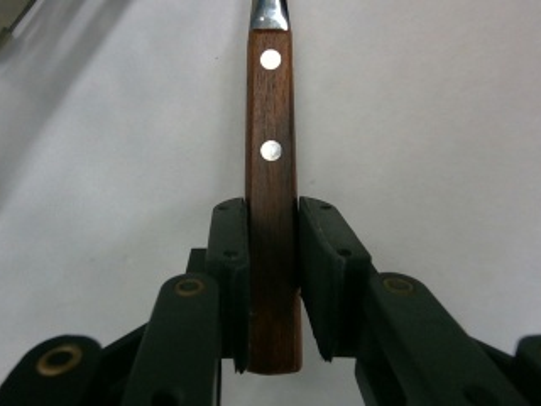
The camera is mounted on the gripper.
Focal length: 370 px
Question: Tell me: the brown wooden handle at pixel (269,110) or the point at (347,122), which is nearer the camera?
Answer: the brown wooden handle at pixel (269,110)

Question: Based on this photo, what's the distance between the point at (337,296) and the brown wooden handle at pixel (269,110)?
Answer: about 1.9 inches

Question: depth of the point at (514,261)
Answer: about 5.0 inches

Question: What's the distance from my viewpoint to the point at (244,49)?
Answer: about 4.7 inches

